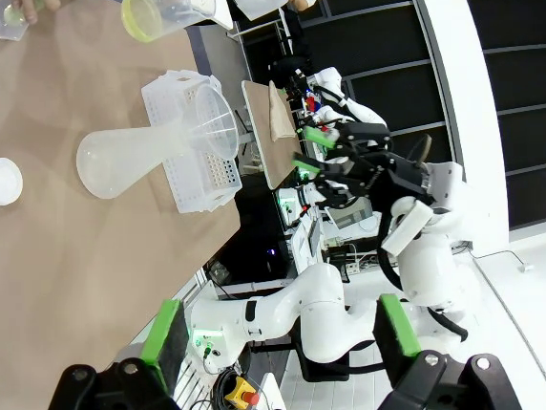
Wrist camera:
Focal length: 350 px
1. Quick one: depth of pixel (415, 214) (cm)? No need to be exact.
roughly 37 centimeters
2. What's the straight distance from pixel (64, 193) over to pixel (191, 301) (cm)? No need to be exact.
roughly 54 centimeters
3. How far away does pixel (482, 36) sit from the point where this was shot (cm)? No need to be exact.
roughly 365 centimeters
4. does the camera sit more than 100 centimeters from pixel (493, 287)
yes
